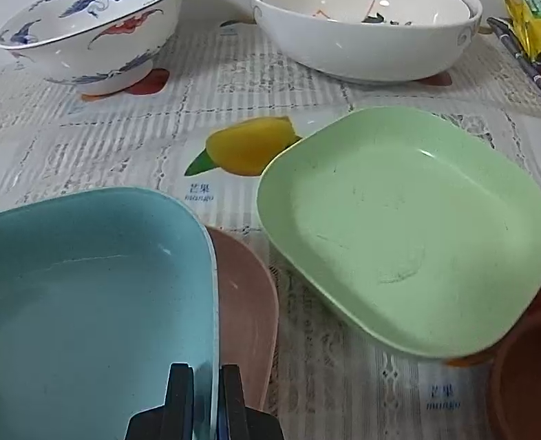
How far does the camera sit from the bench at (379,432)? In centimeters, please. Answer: Maybe 15.8 centimeters.
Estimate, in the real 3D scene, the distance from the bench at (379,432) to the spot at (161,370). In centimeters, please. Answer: The distance is about 9.5 centimeters.
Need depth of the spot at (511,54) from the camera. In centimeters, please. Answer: Roughly 37.3 centimeters from the viewpoint.
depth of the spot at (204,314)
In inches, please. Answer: 5.1 inches or so.
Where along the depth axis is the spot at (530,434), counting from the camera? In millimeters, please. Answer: Depth: 132 millimeters.
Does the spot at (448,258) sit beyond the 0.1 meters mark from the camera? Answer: Yep.
